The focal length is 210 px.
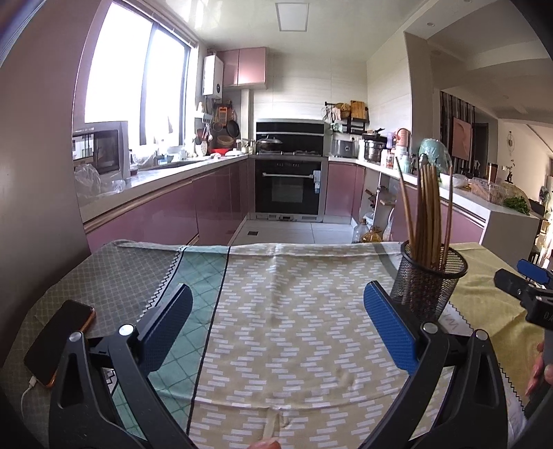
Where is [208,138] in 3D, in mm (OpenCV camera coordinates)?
(-808, -998, 2265)

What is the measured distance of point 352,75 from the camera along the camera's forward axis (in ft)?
7.65

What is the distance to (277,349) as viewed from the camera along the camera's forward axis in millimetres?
199

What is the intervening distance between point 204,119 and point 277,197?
4.167 feet

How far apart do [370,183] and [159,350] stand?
214.8 centimetres

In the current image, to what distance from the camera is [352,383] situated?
0.500 feet

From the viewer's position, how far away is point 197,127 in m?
2.09

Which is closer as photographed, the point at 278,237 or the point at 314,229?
the point at 278,237

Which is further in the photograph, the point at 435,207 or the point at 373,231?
the point at 373,231

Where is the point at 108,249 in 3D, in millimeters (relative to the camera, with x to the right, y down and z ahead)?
(-347, 52, 330)

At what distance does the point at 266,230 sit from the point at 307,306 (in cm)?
206.9

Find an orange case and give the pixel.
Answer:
[59,339]

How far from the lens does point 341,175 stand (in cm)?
233.4

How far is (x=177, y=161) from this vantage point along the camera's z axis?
1.73 meters

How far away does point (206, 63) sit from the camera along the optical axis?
1885 millimetres

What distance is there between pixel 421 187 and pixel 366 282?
6.58 inches

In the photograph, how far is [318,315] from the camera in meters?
0.25

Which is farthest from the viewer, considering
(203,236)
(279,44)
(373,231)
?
(279,44)
